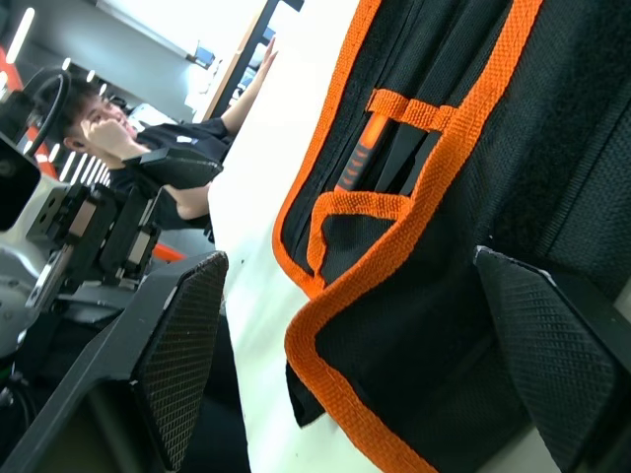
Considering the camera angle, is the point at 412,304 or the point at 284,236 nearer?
the point at 412,304

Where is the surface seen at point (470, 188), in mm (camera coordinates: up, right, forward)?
(12, 42, 104)

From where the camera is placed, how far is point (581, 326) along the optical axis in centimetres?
6.3

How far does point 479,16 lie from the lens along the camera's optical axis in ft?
0.40

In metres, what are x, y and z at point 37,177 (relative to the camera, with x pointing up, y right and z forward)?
(0.029, -0.143, 0.198)

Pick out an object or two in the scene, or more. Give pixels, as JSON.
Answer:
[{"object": "person", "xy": [100, 118]}]

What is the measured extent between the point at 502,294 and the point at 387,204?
0.175ft

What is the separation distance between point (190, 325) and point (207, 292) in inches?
0.52

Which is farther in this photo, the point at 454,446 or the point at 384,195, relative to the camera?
the point at 384,195

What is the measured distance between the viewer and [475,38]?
0.391 ft

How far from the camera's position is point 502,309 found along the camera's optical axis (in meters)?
0.09

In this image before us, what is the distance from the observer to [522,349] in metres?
0.08

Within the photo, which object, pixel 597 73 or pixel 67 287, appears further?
pixel 67 287

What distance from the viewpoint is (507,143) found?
9.7 cm

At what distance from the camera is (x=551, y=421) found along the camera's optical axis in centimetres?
6.9

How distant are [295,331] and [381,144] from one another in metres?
0.08

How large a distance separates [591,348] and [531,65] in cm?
7.1

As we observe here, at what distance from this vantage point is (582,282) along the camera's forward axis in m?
0.07
